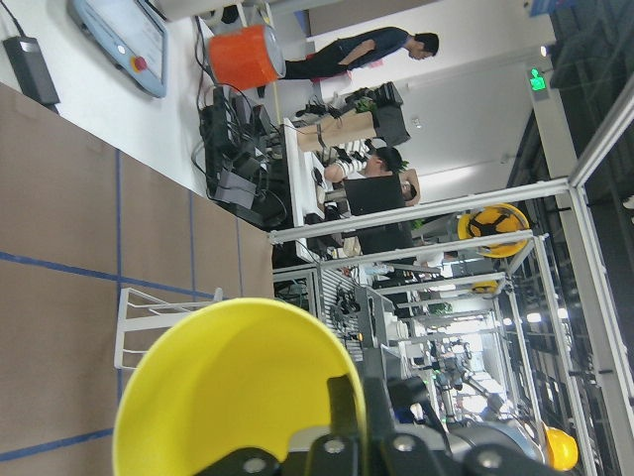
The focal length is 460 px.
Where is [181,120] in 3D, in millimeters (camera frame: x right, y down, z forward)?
(-376, -314, 1235)

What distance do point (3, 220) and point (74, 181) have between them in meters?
0.132

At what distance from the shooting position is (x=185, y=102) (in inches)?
50.23

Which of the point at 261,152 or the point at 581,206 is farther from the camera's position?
the point at 261,152

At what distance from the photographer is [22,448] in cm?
53.7

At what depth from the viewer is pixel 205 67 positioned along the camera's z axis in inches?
56.66

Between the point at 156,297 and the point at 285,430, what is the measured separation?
2.167 ft

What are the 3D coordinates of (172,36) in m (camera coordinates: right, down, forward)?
(-0.408, -0.552, 1.257)

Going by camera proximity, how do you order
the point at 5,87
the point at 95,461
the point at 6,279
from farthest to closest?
the point at 95,461 → the point at 5,87 → the point at 6,279

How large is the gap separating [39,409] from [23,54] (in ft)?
1.753

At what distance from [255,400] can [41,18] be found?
2.959 ft

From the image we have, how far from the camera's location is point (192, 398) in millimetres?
189

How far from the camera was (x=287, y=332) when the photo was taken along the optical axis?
0.193 metres

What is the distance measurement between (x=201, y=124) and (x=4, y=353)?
0.916 metres

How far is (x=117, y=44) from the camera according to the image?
989mm

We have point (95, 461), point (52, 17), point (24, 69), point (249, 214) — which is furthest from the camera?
point (249, 214)

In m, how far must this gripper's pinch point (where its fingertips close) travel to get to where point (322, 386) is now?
0.047

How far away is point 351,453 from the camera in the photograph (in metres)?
0.109

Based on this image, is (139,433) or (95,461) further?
(95,461)

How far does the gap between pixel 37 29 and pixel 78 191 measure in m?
0.360

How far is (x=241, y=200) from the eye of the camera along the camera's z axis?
1.284 meters

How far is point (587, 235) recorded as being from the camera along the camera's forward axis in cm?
115.9

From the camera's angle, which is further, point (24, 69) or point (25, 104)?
point (24, 69)

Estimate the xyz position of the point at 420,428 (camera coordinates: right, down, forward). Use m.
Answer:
(0.028, 0.055, 0.131)

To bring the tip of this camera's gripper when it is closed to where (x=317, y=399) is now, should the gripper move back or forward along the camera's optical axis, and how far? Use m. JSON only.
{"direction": "forward", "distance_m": 0.046}

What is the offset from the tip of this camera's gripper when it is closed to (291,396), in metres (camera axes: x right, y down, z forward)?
(-0.025, 0.014, 0.047)

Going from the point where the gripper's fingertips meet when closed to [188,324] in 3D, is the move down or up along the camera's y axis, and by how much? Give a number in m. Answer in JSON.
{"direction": "up", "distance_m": 0.026}
